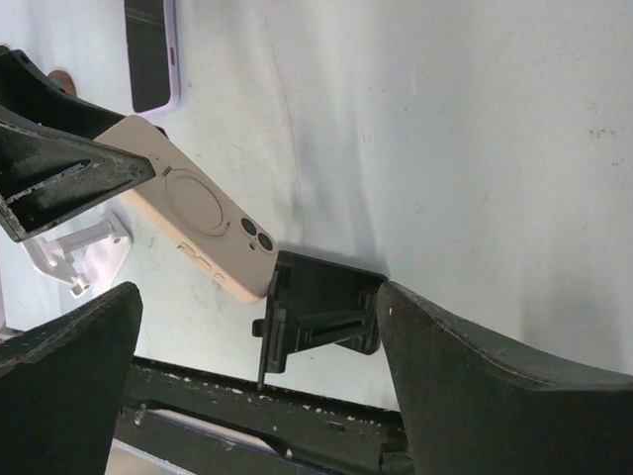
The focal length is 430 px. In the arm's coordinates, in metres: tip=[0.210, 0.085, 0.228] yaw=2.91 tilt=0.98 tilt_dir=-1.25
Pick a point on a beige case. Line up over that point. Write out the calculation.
Beige case: pixel (180, 200)
Spot straight below the gripper: (438, 237)
Error right in the picture ≈ -0.122 m
Error up in the picture ≈ 0.031 m
Picture right, in the arm's axes = (cos(yaw), sin(yaw)) = (cos(2.91), sin(2.91)) = (-0.973, 0.230)
Picture up, in the arm's axes = (-sin(yaw), cos(yaw)) = (-0.230, -0.973)
Move = error right × picture right + error up × picture up = -0.122 × (-0.973, 0.230) + 0.031 × (-0.230, -0.973) = (0.112, -0.058) m
New position = tip + move = (0.210, 0.085) + (0.112, -0.058) = (0.322, 0.027) m
Distance to move = √(0.112² + (-0.058)²) = 0.126 m
Lined up already (within 0.02 m)? 0.126 ≥ 0.02, so no
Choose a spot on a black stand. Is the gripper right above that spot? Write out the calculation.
Black stand: pixel (320, 297)
Spot straight below the gripper: (438, 237)
Error right in the picture ≈ -0.088 m
Error up in the picture ≈ -0.054 m
Picture right, in the arm's axes = (cos(yaw), sin(yaw)) = (cos(2.91), sin(2.91)) = (-0.973, 0.230)
Picture up, in the arm's axes = (-sin(yaw), cos(yaw)) = (-0.230, -0.973)
Move = error right × picture right + error up × picture up = -0.088 × (-0.973, 0.230) + (-0.054) × (-0.230, -0.973) = (0.098, 0.032) m
New position = tip + move = (0.210, 0.085) + (0.098, 0.032) = (0.308, 0.117) m
Distance to move = √(0.098² + 0.032²) = 0.103 m
Lined up (within 0.02 m)? 0.103 ≥ 0.02, so no
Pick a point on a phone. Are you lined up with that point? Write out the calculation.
Phone: pixel (154, 19)
Spot straight below the gripper: (438, 237)
Error right in the picture ≈ -0.302 m
Error up in the picture ≈ 0.229 m
Picture right, in the arm's axes = (cos(yaw), sin(yaw)) = (cos(2.91), sin(2.91)) = (-0.973, 0.230)
Picture up, in the arm's axes = (-sin(yaw), cos(yaw)) = (-0.230, -0.973)
Move = error right × picture right + error up × picture up = -0.302 × (-0.973, 0.230) + 0.229 × (-0.230, -0.973) = (0.241, -0.292) m
New position = tip + move = (0.210, 0.085) + (0.241, -0.292) = (0.451, -0.207) m
Distance to move = √(0.241² + (-0.292)²) = 0.379 m
Lined up (within 0.02 m)? 0.379 ≥ 0.02, so no
